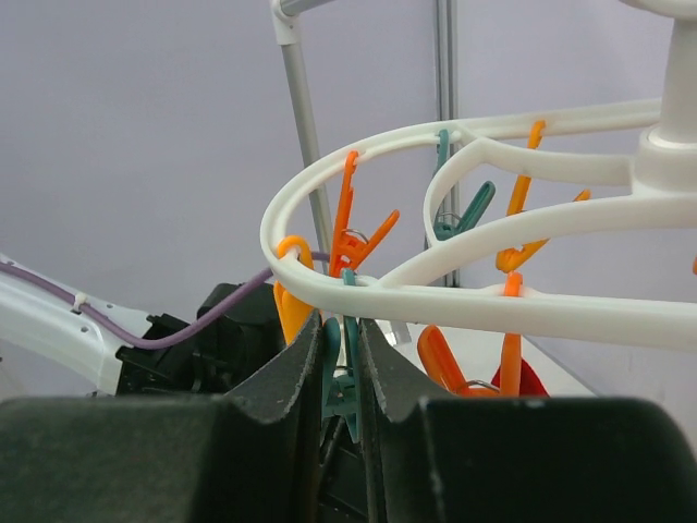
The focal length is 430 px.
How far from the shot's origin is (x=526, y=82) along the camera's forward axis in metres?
0.644

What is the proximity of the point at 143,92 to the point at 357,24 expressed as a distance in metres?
0.366

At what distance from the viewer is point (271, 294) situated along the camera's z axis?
0.326 meters

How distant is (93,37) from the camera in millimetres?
596

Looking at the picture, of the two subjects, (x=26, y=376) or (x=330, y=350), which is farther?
(x=26, y=376)

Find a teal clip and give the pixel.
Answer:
(345, 396)

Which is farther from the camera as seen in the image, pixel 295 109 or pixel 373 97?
pixel 373 97

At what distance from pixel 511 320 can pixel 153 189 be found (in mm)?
714

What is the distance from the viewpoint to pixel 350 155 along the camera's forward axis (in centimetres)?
20.8

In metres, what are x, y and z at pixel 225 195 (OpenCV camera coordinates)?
(-0.214, -0.119, 0.757)

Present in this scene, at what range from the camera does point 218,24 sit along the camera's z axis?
644 mm

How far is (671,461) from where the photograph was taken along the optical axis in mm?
31

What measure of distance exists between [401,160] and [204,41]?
1.343ft

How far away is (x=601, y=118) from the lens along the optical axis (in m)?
0.172

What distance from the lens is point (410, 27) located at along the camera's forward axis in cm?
75.1

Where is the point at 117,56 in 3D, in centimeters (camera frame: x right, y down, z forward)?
(-33.5, -30.1, 61.4)

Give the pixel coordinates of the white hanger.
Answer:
[457,295]

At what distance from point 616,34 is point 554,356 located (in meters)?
0.510

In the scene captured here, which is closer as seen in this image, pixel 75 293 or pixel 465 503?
pixel 465 503
